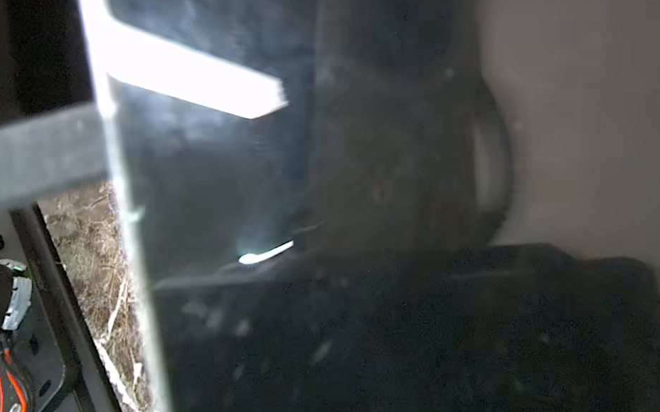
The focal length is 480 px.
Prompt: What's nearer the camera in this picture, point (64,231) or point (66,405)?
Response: Point (66,405)

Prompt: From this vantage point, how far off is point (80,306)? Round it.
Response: 16 inches

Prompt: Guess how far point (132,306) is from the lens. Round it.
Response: 15 inches

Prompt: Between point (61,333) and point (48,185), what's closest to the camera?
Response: Point (48,185)

